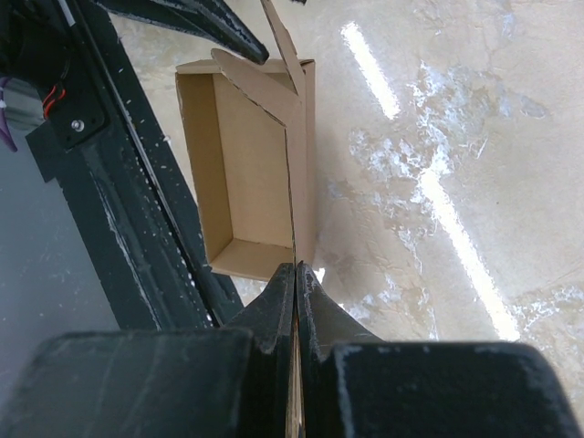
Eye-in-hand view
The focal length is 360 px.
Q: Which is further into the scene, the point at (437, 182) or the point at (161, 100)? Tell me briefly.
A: The more distant is the point at (161, 100).
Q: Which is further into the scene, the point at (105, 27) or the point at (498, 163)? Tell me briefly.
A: The more distant is the point at (105, 27).
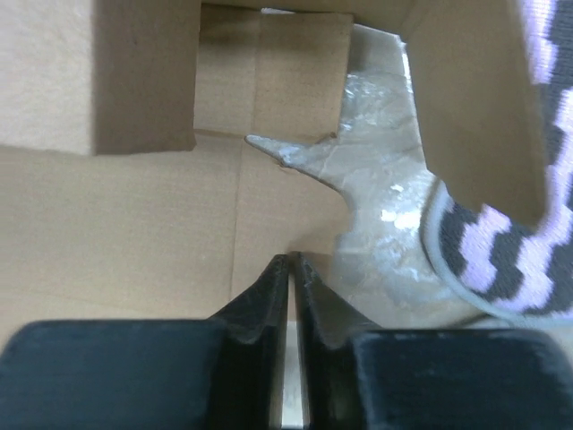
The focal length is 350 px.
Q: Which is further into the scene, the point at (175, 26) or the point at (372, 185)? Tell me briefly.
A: The more distant is the point at (372, 185).
